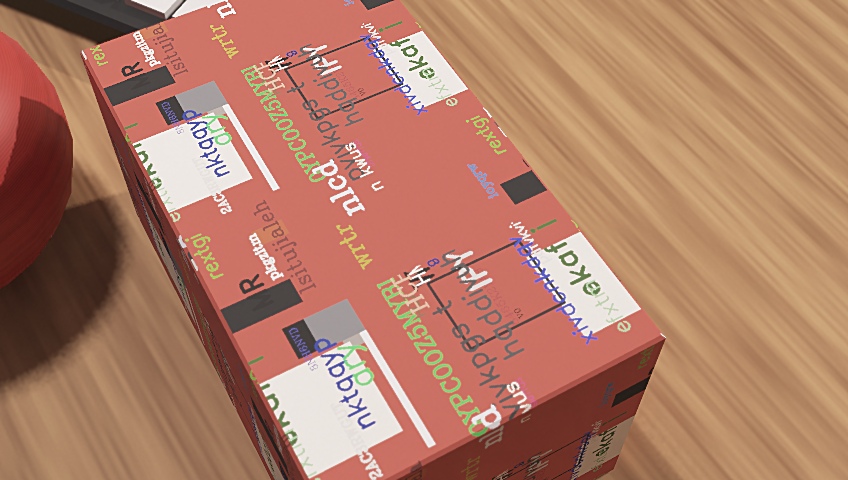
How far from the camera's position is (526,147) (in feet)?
1.10

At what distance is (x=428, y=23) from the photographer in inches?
14.41

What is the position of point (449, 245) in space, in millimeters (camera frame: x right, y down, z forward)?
(5, 1, 229)

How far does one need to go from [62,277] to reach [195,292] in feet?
0.26

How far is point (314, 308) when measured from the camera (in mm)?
220

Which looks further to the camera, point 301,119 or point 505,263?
point 301,119

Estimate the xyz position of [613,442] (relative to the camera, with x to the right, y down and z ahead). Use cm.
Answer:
(4.5, 4.8, 25.5)

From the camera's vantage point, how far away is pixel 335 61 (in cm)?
26.0

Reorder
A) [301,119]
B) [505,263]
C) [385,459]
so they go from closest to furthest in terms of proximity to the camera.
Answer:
[385,459] → [505,263] → [301,119]

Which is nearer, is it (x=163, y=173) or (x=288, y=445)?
(x=288, y=445)

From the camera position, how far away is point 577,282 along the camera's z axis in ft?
0.74

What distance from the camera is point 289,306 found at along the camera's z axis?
220mm

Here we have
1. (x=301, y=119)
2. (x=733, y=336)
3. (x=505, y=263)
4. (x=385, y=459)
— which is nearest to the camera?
(x=385, y=459)

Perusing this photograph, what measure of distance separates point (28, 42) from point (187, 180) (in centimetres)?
15.4

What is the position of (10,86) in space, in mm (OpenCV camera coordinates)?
(-102, -38, 263)

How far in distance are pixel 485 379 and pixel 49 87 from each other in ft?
0.49

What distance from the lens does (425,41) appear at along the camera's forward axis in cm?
26.4

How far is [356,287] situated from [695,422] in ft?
0.36

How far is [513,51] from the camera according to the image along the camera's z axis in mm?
359

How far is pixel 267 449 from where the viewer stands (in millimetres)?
244

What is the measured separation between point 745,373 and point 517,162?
9.8 cm

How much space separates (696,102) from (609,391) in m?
0.15
